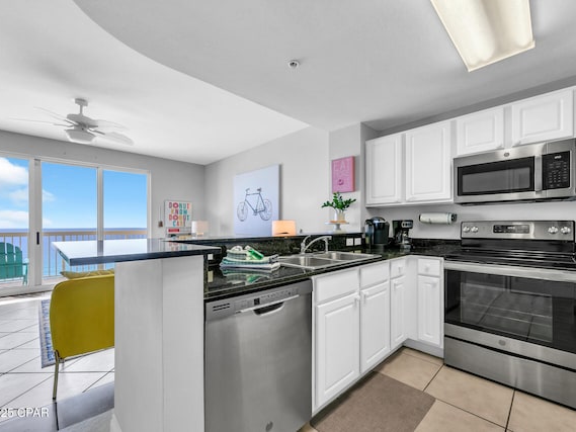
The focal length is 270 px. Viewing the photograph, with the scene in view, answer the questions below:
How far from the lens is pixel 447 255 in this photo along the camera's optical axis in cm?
210

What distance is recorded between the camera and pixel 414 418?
1.55m

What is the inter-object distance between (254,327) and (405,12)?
71.6 inches

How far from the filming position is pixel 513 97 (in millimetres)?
2300

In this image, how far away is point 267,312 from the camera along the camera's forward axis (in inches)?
49.5

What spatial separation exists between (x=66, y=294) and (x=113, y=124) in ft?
7.34

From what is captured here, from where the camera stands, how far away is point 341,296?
1.65 m

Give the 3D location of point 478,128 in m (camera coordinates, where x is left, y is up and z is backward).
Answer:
(-1.61, 0.73, -2.19)

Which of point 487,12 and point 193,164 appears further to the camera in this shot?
point 193,164

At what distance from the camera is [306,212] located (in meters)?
4.24

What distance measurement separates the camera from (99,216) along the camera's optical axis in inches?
212

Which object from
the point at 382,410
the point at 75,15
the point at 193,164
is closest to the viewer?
the point at 382,410

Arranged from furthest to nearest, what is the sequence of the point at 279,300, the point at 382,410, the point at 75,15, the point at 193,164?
1. the point at 193,164
2. the point at 75,15
3. the point at 382,410
4. the point at 279,300

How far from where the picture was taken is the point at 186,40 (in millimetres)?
1712

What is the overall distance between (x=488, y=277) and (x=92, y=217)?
20.6 ft

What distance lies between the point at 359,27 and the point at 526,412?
2.53 metres

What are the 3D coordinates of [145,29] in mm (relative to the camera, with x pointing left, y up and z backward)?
(830, 1091, -1615)

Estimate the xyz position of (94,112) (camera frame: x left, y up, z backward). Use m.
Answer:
(2.54, 1.36, -3.67)

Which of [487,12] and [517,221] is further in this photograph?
[517,221]

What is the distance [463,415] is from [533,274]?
100 centimetres

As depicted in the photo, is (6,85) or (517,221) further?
(6,85)

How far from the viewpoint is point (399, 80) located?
2133 millimetres

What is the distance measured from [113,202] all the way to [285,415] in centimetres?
564
